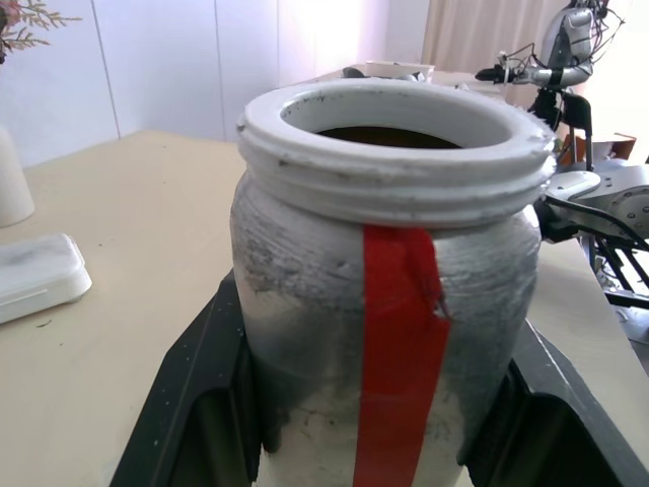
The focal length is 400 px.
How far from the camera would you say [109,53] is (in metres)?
0.746

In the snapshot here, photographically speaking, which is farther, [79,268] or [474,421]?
[79,268]

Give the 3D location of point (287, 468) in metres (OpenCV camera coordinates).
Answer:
(-0.006, 0.039, 0.070)

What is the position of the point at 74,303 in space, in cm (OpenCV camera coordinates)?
(-22.0, 5.3, 35.2)

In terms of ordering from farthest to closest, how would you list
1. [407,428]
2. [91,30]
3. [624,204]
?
[91,30] > [624,204] > [407,428]

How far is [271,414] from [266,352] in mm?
13

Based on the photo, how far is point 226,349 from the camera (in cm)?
6.3

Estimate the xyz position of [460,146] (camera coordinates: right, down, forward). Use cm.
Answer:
(2.2, -1.6, 6.4)

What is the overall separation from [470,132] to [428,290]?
1.05 inches

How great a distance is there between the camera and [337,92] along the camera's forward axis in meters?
0.064

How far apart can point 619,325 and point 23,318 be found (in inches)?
19.42

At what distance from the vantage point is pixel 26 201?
1.616 feet

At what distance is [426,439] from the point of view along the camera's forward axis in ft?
0.200

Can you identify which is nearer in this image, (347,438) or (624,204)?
(347,438)

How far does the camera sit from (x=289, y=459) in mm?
69

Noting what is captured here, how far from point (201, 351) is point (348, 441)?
2.7 centimetres

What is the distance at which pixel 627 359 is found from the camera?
301 millimetres

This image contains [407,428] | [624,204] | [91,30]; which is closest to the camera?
[407,428]

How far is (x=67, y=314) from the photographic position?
13.35 inches

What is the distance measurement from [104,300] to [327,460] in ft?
1.149

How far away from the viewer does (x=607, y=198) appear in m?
0.322

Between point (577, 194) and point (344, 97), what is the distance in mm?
339

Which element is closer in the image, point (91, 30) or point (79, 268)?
point (79, 268)
